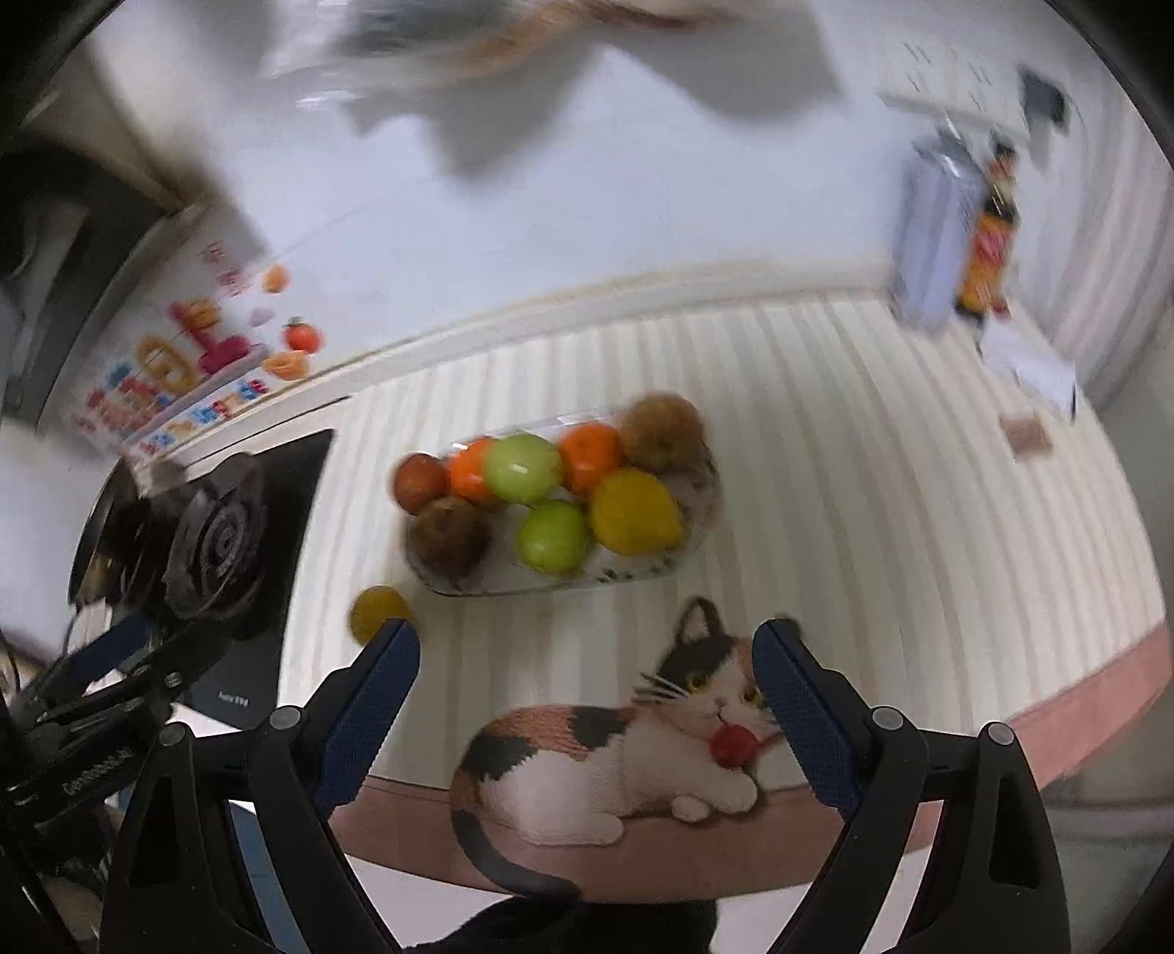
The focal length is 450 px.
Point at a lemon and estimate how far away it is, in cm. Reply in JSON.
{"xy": [633, 508], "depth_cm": 31.1}
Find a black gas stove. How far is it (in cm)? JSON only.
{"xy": [218, 544], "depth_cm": 48.8}
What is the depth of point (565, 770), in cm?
29.1
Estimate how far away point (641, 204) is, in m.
0.380
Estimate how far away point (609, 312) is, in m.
0.491
